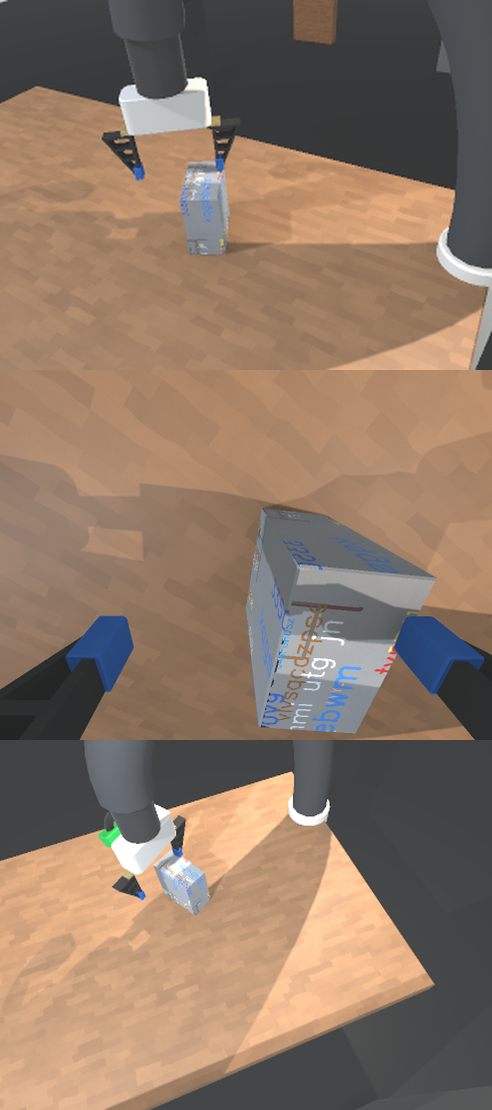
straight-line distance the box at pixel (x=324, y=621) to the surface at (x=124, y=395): 6.2 inches
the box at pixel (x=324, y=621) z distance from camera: 3.2 inches
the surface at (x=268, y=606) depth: 4.3 inches
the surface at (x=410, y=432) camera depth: 5.8 inches
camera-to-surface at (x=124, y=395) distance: 5.1 inches
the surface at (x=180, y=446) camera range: 5.5 inches
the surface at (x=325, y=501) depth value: 6.3 inches
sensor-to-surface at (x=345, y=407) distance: 5.5 inches
